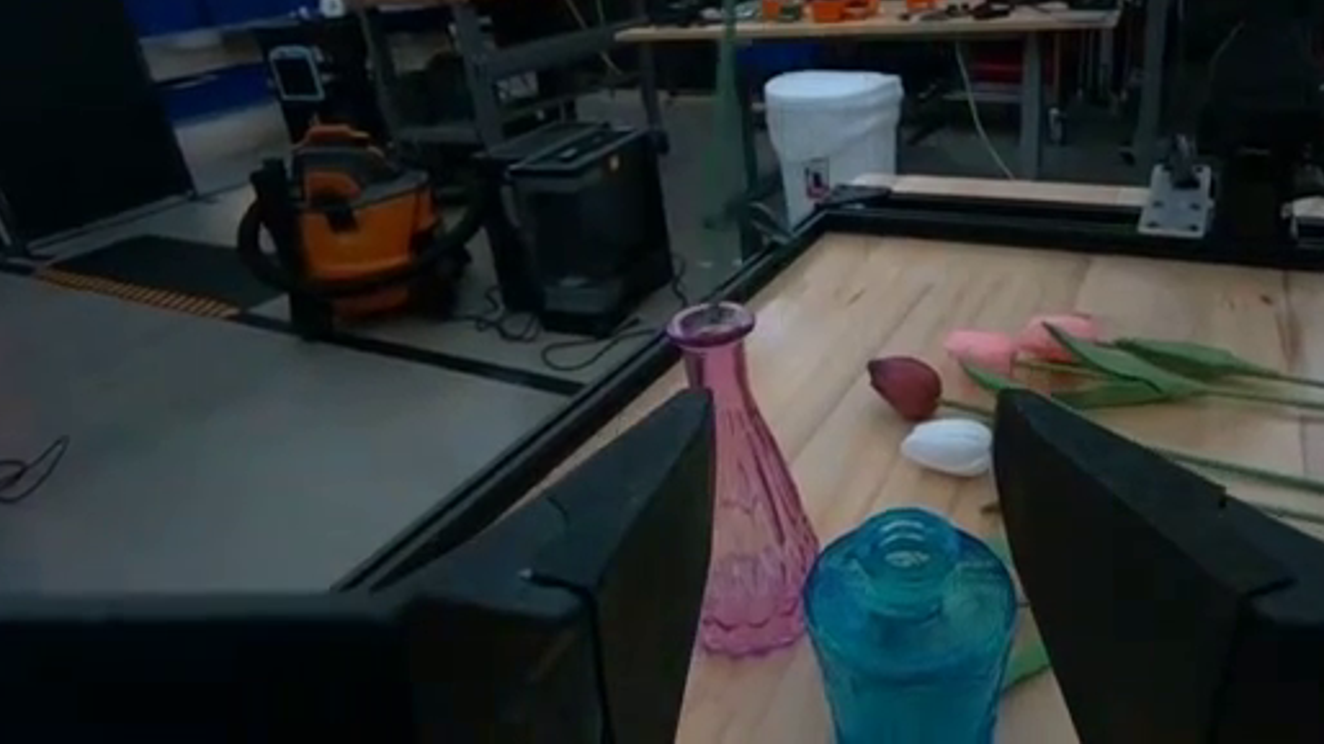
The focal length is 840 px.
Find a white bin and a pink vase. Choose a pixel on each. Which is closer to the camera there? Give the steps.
White bin: at (830, 109), depth ≈ 255.5 cm
Pink vase: at (763, 554), depth ≈ 35.1 cm
Depths: 35.1 < 255.5
Closer to the camera: pink vase
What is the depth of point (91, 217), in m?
3.78
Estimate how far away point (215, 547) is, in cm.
173.9
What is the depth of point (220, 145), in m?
4.18
